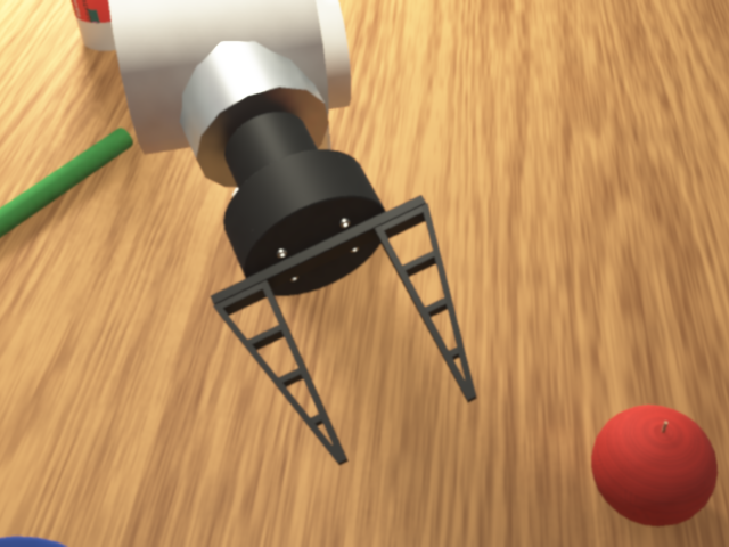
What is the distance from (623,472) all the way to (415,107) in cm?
55.8

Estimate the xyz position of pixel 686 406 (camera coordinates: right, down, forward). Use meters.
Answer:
(0.256, 0.105, 0.728)

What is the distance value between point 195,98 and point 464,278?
426mm

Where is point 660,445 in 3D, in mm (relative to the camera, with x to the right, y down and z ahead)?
(197, 114, 611)

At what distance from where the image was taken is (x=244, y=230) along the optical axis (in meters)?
0.43

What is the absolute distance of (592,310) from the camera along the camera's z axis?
2.650 ft

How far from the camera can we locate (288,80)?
0.47 metres

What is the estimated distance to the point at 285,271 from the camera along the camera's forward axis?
1.452 ft

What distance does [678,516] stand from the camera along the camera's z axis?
61.4 centimetres

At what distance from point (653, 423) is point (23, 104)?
0.83 meters

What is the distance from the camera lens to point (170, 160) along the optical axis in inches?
39.35

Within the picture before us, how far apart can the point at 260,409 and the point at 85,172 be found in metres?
0.38

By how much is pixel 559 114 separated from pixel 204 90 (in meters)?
0.65

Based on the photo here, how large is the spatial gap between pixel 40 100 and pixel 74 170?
198 millimetres

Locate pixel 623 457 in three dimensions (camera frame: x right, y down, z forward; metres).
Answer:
(0.175, 0.124, 0.616)

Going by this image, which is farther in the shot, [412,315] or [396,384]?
[412,315]

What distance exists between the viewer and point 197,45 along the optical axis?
47.1 centimetres

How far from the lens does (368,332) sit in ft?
2.62

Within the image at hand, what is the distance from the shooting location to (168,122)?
48.8 cm
